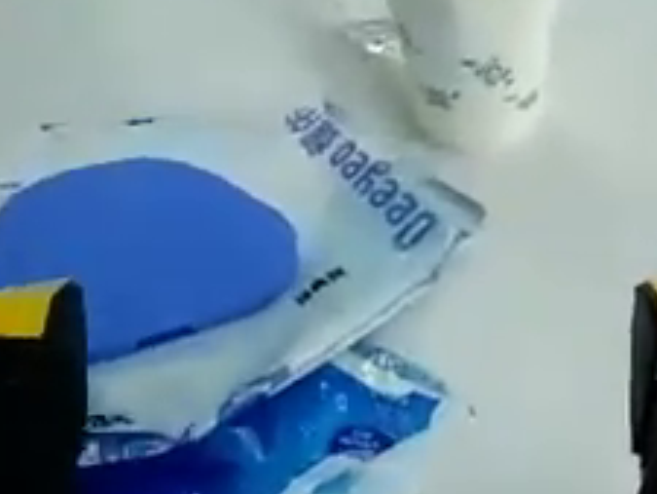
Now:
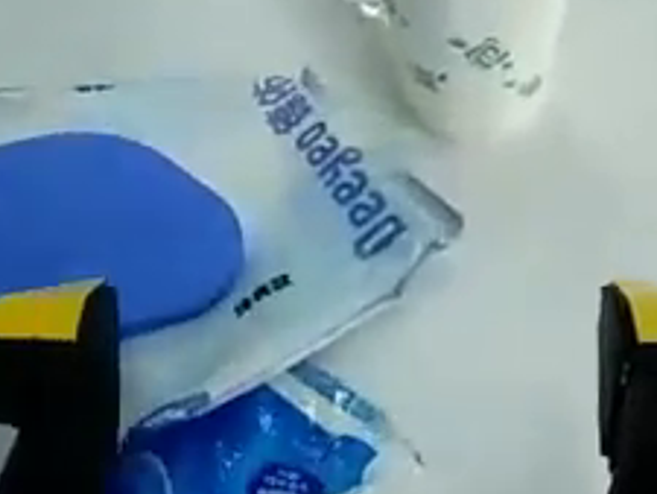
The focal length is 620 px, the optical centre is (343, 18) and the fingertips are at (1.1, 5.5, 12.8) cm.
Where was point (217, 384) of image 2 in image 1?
[292, 360]
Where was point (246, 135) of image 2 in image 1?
[285, 156]
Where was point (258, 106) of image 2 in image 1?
[291, 132]
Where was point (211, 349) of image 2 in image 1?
[279, 334]
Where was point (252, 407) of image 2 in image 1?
[320, 382]
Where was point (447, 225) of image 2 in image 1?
[473, 216]
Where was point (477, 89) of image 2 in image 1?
[483, 104]
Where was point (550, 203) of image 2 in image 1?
[553, 196]
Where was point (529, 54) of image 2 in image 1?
[527, 71]
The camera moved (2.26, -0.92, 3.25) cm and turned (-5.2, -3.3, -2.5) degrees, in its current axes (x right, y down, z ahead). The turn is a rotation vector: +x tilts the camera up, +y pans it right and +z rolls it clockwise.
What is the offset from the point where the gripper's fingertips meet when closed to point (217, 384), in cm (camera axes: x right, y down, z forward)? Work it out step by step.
In image 1: (292, 360)
Lens distortion: too large to triangulate
Depth ≈ 13.3 cm
Right of the camera ≈ -3.1 cm
Down from the camera ≈ 9.1 cm
From the fingertips = (right, down, depth) − fingertips = (-3.1, 9.1, 13.3) − (1.1, 5.5, 12.8) = (-4.2, 3.6, 0.5) cm
Between the fingers? no
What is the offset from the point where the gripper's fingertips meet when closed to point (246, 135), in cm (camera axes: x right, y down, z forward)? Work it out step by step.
In image 1: (285, 156)
Lens distortion: small
Without the rotation = (285, 156) rotated by (5.2, 3.3, 2.5) degrees = (317, 96)
Parallax in x = 317 − 246 = 71 px
Pixels from centre = 317 − 343 = -26 px
Depth = (focal length × move right − pixels from centre × move ahead) ÷ parallax = (620 × 2.26 − (-26) × 3.25) ÷ 71 = (1401.2 − (-84.5)) ÷ 71 = 1485.7 ÷ 71 = 20.9 cm
Right of the camera = (x − centre x) × depth ÷ focal length = (246 − 343) × 20.9 ÷ 620 = -3.3 cm
Down from the camera = (y − centre y) × depth ÷ focal length = (135 − 18) × 20.9 ÷ 620 = 3.9 cm
From the fingertips = (right, down, depth) − fingertips = (-3.3, 3.9, 20.9) − (1.1, 5.5, 12.8) = (-4.4, -1.6, 8.1) cm
Between the fingers? no
